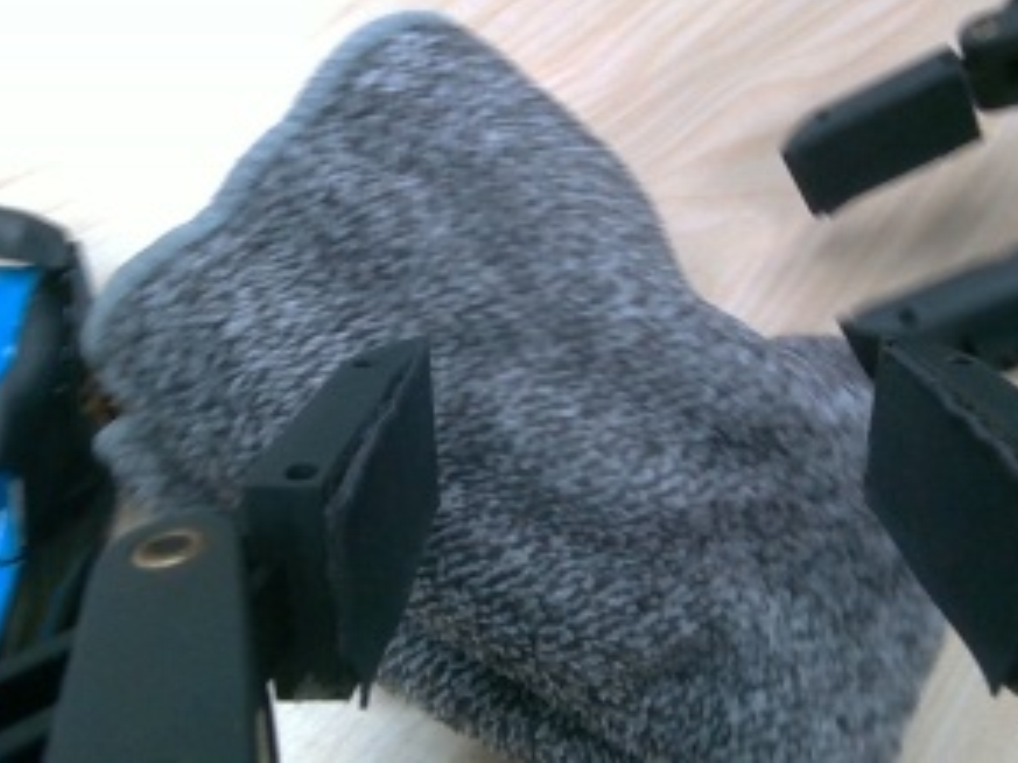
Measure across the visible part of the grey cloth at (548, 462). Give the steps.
True size ≈ 8.1 cm
Opposite edges: (388, 654), (690, 295)
Size in the image = √((690 − 388)² + (654 − 295)²) = 469 px
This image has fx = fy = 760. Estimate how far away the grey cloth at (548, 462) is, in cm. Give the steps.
Depth = focal length × true size / size in the image = 760 × 8.1 / 469 = 13.1 cm
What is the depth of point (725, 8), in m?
0.254
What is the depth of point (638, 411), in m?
0.139
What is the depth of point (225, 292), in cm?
11.8
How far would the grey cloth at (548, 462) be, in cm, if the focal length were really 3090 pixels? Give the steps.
Depth = focal length × true size / size in the image = 3090 × 8.1 / 469 = 53.4 cm
